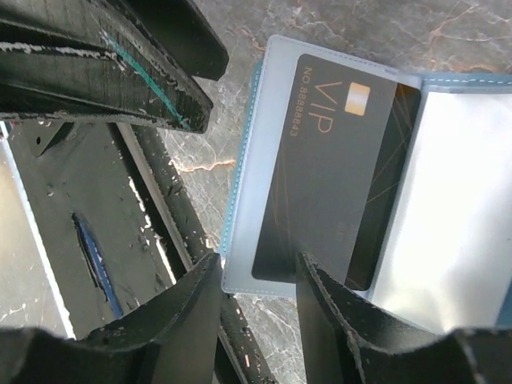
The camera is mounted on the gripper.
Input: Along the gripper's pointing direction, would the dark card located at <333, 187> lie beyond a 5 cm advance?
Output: no
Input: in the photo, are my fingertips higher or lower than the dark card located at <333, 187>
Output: In the photo, the fingertips appear lower than the dark card located at <333, 187>.
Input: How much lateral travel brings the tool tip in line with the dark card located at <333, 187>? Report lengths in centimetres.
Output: Roughly 2.9 cm to the right.
